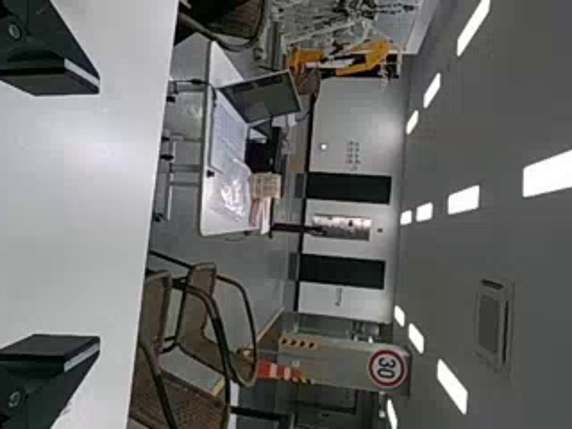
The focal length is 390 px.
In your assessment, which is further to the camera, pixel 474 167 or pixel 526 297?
pixel 474 167

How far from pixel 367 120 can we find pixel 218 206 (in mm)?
9288

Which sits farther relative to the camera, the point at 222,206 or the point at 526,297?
the point at 526,297

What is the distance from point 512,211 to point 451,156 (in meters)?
2.437

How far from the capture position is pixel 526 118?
3.631 metres

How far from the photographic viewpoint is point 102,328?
52.6 centimetres

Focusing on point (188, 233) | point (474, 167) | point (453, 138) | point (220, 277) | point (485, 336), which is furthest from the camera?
point (453, 138)

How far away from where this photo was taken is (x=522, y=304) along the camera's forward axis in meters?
3.372

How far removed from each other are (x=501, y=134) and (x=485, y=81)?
40.36 inches

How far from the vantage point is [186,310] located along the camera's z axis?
70.84 inches

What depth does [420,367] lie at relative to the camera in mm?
6763

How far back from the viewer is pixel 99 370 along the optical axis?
52.3cm

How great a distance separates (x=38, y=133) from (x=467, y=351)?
202.45 inches

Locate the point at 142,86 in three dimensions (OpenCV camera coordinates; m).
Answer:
(-0.219, -0.194, 0.582)

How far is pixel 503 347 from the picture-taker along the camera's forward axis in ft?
11.963

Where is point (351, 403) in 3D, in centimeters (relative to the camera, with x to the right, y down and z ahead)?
(181.7, 528.2, 1087.9)

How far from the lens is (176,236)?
2866 mm

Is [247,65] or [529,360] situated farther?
[247,65]

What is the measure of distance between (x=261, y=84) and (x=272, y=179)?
55.7cm

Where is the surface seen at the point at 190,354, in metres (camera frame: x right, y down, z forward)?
(-0.460, 0.673, 1.850)

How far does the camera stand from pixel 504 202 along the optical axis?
3.953 meters

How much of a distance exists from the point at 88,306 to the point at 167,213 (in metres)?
1.948

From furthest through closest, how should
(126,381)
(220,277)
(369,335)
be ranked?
(369,335) > (220,277) > (126,381)
